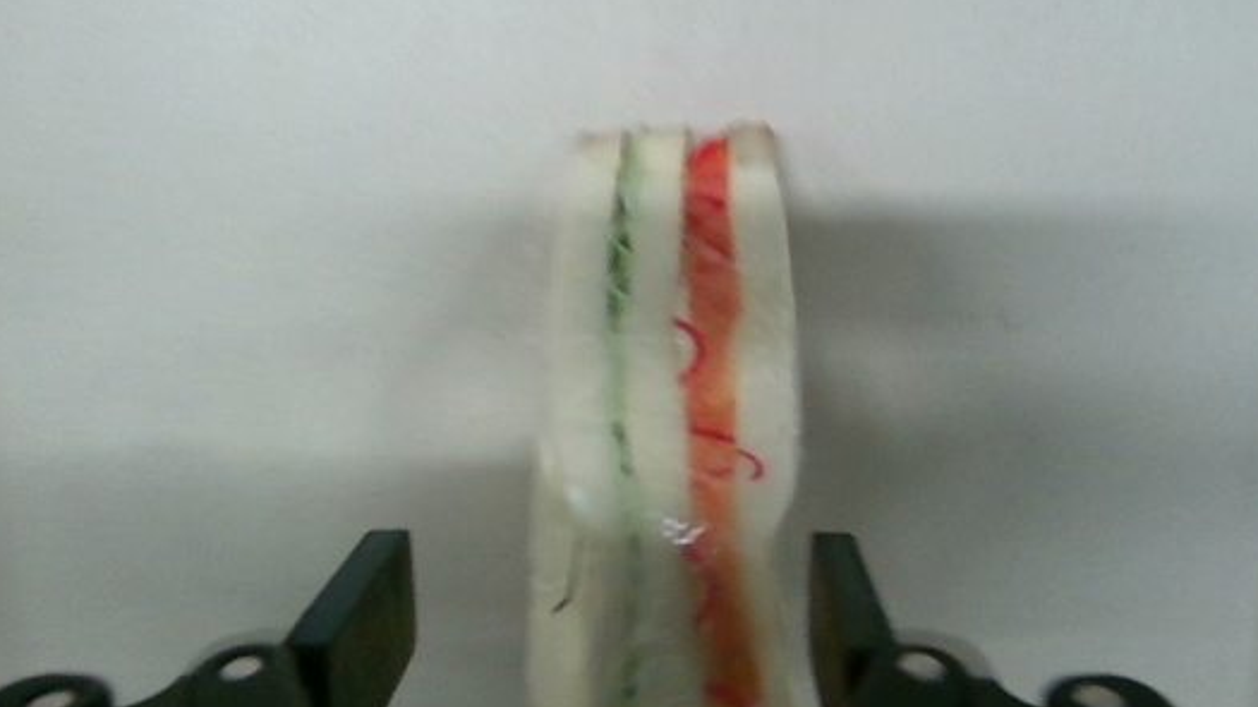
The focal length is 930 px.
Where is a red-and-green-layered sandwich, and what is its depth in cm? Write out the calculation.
Location: (674, 494)
Edge pixels: (535, 479), (796, 476)
Size in the image = √((796 − 535)² + (479 − 476)²) = 261 px
Real size ≈ 5.2 cm
Distance from the camera = focal length × real size ÷ size in the image = 930 × 5.2 ÷ 261 = 18.5 cm
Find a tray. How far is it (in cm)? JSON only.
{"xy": [200, 159], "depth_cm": 22.0}
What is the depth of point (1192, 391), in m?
0.25
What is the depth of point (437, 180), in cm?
22.5
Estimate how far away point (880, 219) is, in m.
0.23
